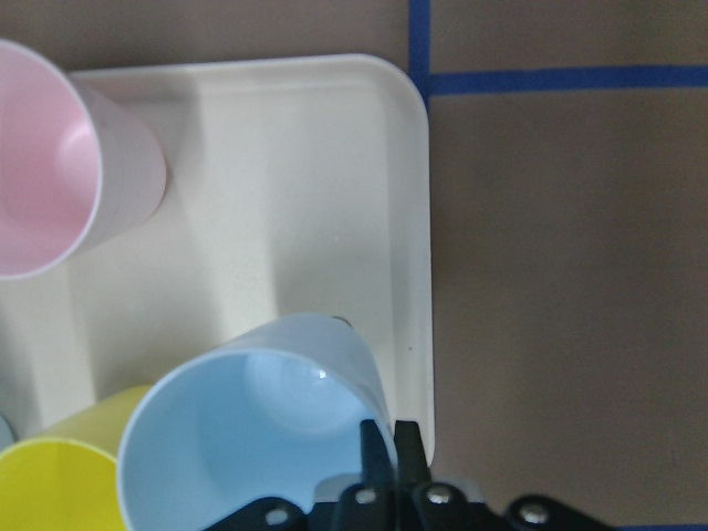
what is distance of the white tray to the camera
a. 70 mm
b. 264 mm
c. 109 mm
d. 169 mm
b
